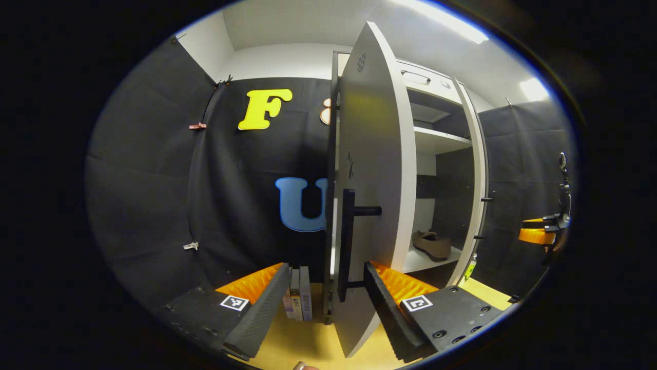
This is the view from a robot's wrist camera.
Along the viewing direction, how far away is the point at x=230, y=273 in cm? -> 72.4
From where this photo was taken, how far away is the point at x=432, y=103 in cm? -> 45.4
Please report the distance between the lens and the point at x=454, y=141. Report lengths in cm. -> 42.9
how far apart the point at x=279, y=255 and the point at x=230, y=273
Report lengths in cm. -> 35.7
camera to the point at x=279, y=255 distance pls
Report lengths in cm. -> 84.4
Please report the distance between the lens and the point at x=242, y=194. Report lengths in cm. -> 78.2
